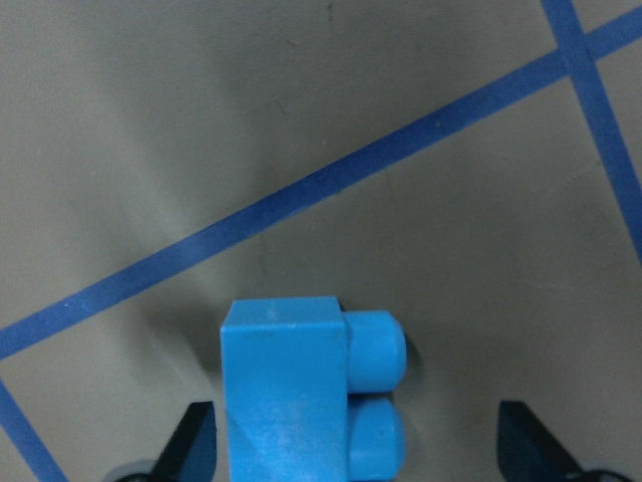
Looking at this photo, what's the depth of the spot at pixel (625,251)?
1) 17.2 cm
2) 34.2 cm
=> 1
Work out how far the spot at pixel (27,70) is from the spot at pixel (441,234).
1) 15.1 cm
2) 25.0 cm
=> 1
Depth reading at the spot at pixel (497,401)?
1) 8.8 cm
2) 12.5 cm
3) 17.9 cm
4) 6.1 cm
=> 3
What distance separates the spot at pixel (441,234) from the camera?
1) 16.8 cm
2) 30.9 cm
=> 1
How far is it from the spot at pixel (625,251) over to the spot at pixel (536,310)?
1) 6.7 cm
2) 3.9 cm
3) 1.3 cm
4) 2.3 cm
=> 2
